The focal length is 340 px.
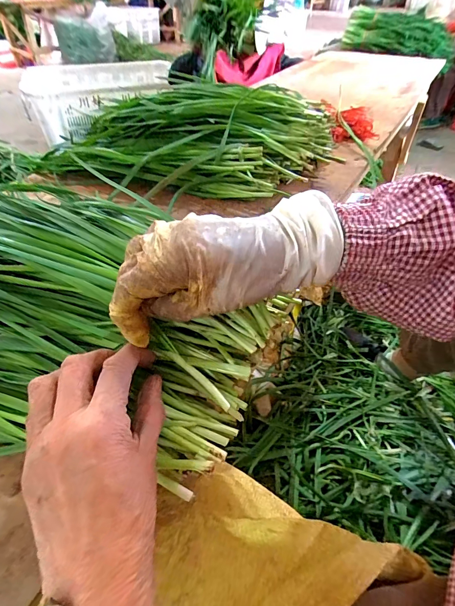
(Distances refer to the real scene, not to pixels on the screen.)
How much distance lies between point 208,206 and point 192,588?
1.397 ft

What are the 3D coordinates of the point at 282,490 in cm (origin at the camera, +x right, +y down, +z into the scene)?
(8.3, 28.2, 50.9)

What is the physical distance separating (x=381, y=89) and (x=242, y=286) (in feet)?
3.41

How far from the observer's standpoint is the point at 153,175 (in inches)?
19.57

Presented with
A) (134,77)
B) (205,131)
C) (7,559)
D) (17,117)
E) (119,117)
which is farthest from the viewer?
(17,117)

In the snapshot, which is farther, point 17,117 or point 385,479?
point 17,117

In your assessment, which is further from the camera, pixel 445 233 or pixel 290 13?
pixel 290 13

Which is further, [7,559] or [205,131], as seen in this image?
[205,131]

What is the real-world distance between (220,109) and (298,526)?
1.708 feet

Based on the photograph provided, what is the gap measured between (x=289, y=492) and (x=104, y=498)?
420 millimetres

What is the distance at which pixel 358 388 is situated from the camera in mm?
686

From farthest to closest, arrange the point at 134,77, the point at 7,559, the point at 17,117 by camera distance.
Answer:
the point at 17,117, the point at 134,77, the point at 7,559

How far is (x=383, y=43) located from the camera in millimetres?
1523

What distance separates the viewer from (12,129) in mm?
1737

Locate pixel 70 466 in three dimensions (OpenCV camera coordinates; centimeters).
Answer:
(-7.6, 7.9, 16.3)

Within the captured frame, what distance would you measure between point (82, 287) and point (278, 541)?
0.25 metres

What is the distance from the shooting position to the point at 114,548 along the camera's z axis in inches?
6.14

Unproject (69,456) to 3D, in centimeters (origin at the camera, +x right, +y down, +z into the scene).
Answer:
(-7.7, 7.5, 16.4)

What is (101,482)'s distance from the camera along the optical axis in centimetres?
16.1

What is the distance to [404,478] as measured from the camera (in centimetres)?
51.3

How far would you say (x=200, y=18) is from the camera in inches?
37.32

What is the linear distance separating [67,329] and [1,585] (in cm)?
15.5

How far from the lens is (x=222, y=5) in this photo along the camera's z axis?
92.0cm
